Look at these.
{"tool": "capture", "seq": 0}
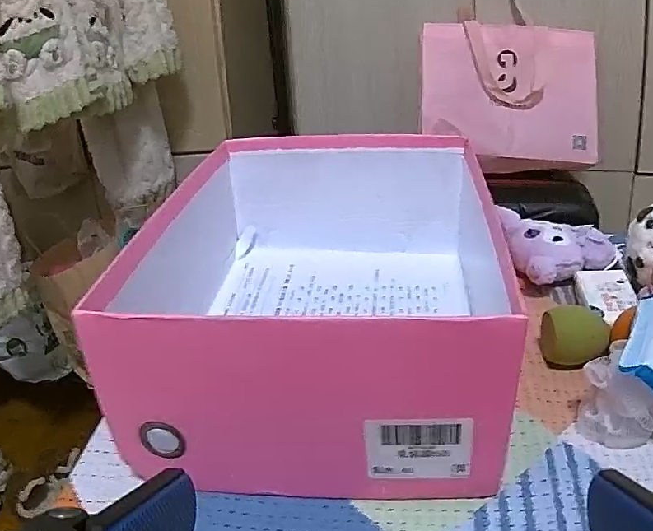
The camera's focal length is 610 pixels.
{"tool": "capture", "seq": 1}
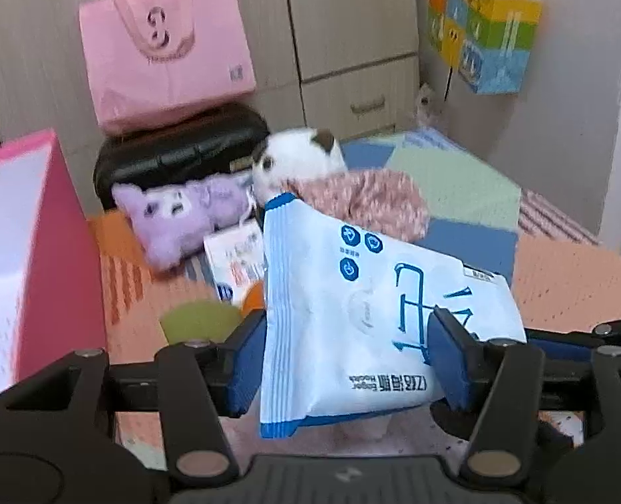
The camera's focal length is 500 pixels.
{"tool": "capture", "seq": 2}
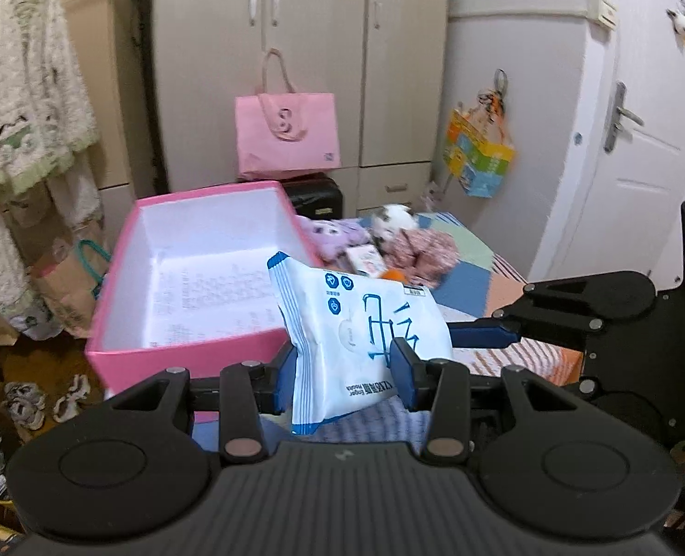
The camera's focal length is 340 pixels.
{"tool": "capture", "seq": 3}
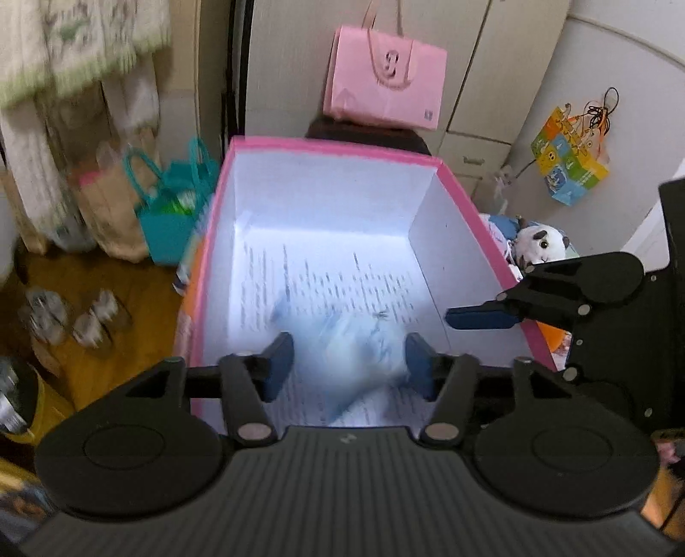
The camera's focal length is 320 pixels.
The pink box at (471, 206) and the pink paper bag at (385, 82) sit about 649 millimetres from each other.
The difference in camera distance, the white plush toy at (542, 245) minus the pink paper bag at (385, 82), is -413 millimetres.
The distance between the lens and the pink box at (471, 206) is 255 millimetres.
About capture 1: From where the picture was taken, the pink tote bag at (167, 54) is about 836 millimetres away.
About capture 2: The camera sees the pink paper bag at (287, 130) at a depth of 960 millimetres.
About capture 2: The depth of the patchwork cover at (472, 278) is 479 millimetres.
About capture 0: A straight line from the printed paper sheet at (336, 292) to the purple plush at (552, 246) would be 175 millimetres long.
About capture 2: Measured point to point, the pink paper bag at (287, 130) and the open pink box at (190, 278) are 683 millimetres apart.
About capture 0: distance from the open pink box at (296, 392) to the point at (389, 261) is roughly 271 millimetres
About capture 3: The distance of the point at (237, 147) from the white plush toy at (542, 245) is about 342 millimetres.
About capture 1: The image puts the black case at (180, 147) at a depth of 862 millimetres.
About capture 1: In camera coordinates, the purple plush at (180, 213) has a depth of 352 millimetres.
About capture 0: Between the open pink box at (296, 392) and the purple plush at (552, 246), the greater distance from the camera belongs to the purple plush.
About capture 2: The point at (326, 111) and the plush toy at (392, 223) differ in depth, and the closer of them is the plush toy at (392, 223).
